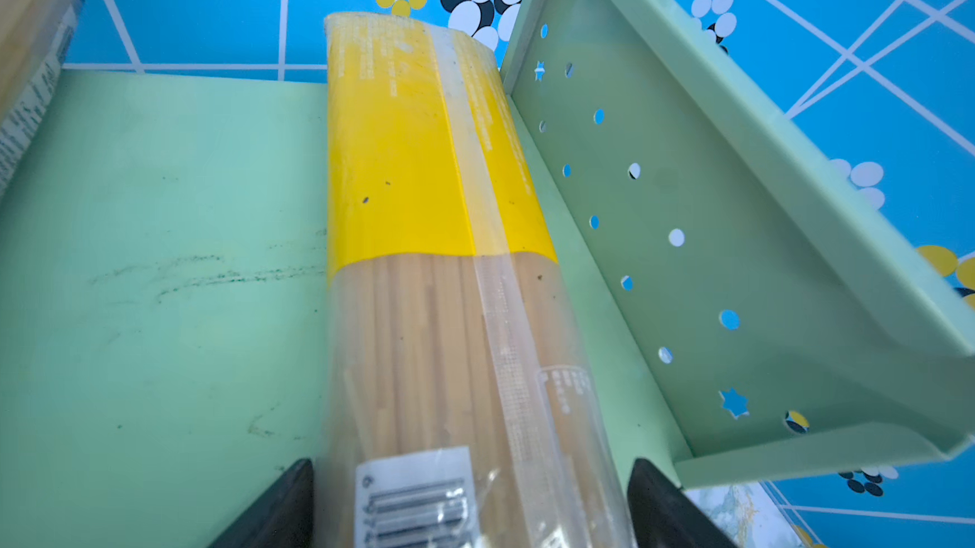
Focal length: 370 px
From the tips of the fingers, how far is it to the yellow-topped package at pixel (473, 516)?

19 mm

